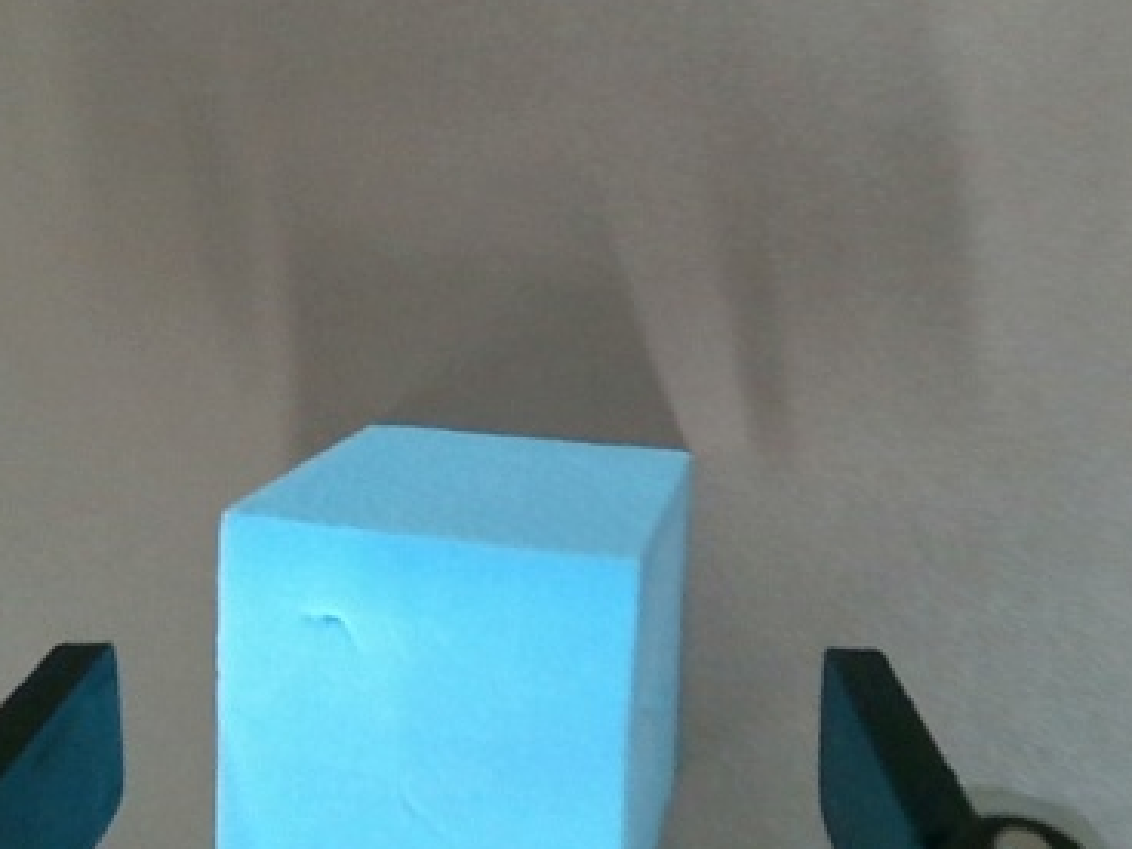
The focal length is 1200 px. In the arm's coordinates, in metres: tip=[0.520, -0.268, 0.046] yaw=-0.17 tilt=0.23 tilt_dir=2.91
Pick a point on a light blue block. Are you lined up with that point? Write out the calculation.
Light blue block: pixel (444, 721)
Spot straight below the gripper: (470, 716)
Gap right in the picture ≈ -0.002 m
Gap up in the picture ≈ 0.002 m
Picture right, in the arm's axes = (cos(yaw), sin(yaw)) = (cos(-0.17), sin(-0.17)) = (0.986, -0.169)
Picture up, in the arm's axes = (-sin(yaw), cos(yaw)) = (0.169, 0.986)
Move = gap right · picture right + gap up · picture up = -0.002 · (0.986, -0.169) + 0.002 · (0.169, 0.986) = (-0.002, 0.002) m
New position = tip + move = (0.520, -0.268) + (-0.002, 0.002) = (0.518, -0.266) m
Distance to move = √((-0.002)² + 0.002²) = 0.003 m
Lined up (within 0.02 m)? 0.003 < 0.02, so yes
